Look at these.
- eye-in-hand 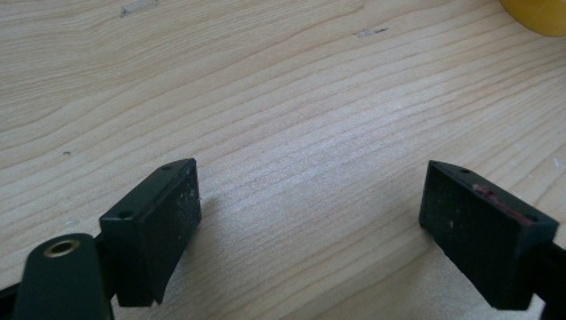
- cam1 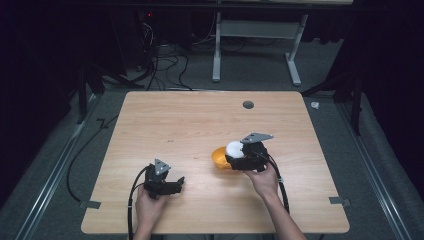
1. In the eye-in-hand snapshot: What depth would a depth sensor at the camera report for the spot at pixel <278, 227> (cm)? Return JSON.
{"result_cm": 10.0}
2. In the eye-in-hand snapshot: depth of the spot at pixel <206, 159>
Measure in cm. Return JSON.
{"result_cm": 11.2}
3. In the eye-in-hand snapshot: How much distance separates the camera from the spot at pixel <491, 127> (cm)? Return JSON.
{"result_cm": 12.1}
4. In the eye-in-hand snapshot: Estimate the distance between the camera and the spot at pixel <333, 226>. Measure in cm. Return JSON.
{"result_cm": 10.0}
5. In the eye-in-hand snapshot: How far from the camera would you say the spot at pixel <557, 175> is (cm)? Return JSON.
{"result_cm": 11.1}
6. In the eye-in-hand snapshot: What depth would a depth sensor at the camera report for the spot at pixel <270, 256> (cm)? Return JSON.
{"result_cm": 9.5}
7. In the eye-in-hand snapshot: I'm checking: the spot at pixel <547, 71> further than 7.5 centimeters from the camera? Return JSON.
{"result": true}
